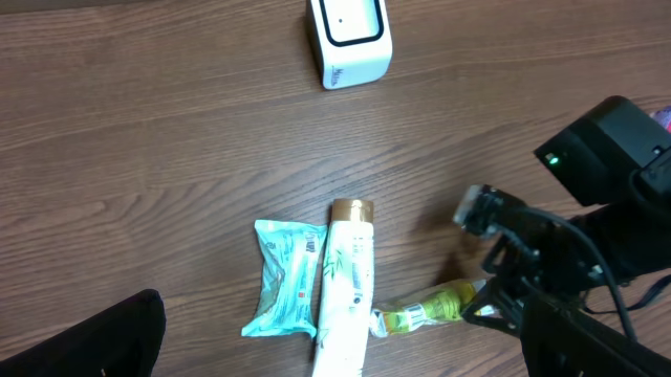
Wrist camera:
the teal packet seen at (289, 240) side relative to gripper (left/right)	left
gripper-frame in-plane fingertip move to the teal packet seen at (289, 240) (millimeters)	left by 53, down by 146
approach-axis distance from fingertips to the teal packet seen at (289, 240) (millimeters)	246
